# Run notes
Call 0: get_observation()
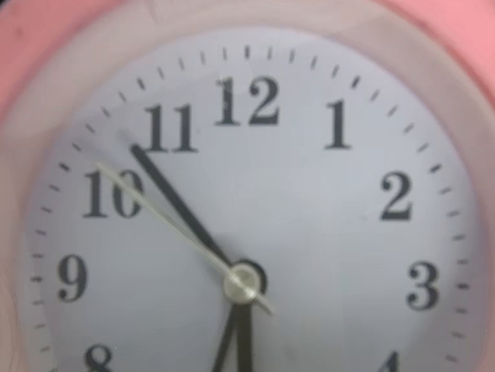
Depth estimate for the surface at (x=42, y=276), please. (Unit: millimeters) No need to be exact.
77 mm.
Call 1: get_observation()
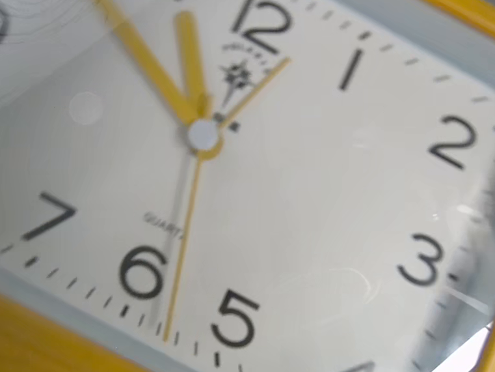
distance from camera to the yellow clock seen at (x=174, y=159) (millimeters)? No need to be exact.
96 mm.
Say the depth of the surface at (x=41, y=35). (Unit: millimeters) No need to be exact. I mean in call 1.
99 mm.
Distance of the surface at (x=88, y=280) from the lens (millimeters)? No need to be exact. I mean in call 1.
89 mm.
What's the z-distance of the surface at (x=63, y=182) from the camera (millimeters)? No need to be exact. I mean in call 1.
94 mm.
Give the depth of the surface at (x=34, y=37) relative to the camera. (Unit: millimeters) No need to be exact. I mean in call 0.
74 mm.
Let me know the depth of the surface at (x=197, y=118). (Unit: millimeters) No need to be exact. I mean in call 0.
81 mm.
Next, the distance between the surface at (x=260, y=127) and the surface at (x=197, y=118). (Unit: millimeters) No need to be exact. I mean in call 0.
11 mm.
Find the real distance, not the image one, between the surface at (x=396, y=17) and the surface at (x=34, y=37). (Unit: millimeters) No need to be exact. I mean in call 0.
59 mm.
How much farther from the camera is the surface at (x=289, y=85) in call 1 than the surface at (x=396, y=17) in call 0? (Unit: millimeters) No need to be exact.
27 mm.
